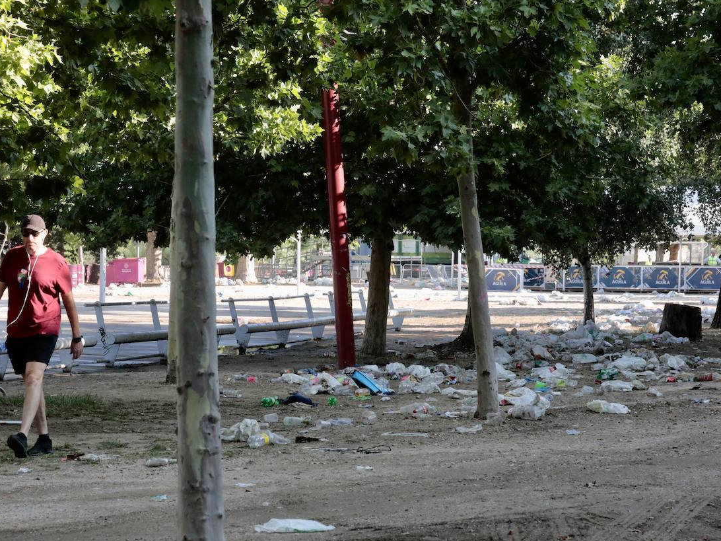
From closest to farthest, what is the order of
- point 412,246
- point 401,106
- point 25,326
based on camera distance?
point 25,326 → point 401,106 → point 412,246

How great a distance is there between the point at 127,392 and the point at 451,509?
25.1 ft

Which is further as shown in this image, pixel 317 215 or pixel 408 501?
pixel 317 215

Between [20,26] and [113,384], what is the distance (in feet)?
20.7

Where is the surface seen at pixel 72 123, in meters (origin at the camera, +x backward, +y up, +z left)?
(-13.19, 1.97, 3.88)

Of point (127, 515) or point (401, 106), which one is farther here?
point (401, 106)

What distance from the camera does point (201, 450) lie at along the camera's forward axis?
12.1ft

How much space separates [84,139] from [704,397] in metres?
8.64

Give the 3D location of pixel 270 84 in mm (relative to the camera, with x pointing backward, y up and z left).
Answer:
(-10738, 2035, 988)

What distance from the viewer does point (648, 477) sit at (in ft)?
21.6

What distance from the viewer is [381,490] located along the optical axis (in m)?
6.24

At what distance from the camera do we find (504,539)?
4.85m

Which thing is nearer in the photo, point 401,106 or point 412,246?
point 401,106

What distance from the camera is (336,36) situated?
11.5 meters

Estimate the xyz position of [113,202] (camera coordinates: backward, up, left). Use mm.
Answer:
(-16692, 1158, 4199)

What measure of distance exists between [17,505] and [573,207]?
1274 cm

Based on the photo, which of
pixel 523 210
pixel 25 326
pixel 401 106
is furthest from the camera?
pixel 523 210

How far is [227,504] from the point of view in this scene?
5.78m

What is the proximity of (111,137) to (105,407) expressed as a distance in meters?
3.12

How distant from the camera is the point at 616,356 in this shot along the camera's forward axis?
16.2 metres

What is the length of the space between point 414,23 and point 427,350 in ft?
34.9

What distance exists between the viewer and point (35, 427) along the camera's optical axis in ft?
29.5

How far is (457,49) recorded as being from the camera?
367 inches
